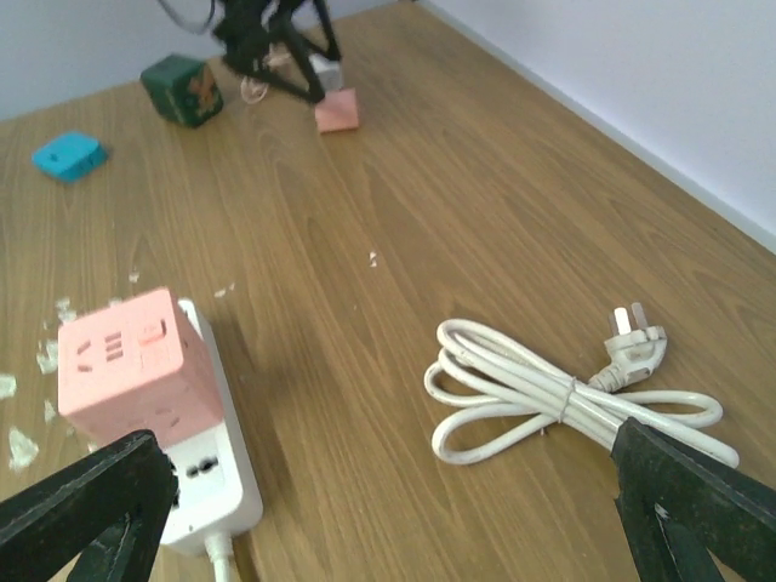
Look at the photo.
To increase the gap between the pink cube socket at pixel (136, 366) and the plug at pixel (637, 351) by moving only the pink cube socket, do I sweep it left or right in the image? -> left
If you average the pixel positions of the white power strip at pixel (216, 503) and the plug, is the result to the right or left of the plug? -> left
